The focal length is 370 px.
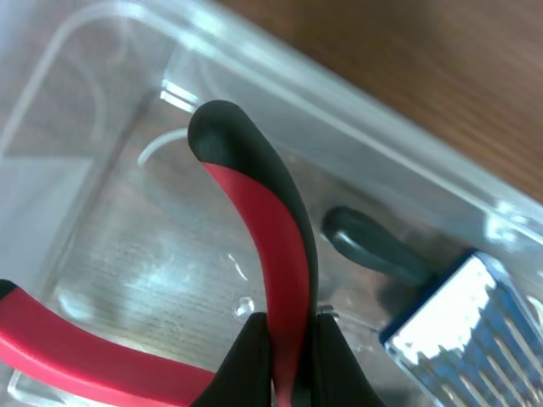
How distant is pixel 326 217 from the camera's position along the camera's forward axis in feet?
0.597

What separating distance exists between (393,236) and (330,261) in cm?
3.5

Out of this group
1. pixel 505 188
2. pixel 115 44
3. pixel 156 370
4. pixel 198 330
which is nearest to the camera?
pixel 156 370

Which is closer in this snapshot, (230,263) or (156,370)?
(156,370)

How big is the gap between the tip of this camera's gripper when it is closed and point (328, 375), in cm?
3.3

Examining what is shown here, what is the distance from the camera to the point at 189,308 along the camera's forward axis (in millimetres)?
185

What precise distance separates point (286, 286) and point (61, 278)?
137 millimetres

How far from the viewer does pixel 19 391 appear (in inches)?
7.01

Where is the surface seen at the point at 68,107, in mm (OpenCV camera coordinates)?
(-88, -41, 164)

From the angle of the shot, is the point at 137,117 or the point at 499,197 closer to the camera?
the point at 137,117

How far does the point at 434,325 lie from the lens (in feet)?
0.597

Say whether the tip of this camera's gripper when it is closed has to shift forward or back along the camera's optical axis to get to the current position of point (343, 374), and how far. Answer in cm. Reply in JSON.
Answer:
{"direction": "back", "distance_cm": 3.3}

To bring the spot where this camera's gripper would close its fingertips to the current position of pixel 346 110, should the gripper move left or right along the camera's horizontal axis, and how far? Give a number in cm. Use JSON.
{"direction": "right", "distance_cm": 3.3}

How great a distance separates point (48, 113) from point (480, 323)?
23.2 cm

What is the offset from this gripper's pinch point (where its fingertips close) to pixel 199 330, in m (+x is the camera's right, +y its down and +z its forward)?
(-0.041, 0.030, 0.092)

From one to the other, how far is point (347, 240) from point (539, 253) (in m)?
0.143

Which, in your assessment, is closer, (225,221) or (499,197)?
(225,221)

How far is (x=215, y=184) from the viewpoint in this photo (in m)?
0.178

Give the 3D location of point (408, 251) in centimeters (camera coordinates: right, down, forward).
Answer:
(7.1, 2.5, 18.4)

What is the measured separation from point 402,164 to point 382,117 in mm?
28

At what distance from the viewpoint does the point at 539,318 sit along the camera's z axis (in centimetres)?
23.0

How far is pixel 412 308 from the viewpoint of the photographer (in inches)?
7.19

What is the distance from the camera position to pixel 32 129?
6.42 inches

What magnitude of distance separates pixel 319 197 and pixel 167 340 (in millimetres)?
105

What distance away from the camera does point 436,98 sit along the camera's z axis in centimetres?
19.5

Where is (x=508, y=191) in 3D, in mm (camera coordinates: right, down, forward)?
(142, -7, 210)

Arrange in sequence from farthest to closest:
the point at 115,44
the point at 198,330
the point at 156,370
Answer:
1. the point at 198,330
2. the point at 115,44
3. the point at 156,370
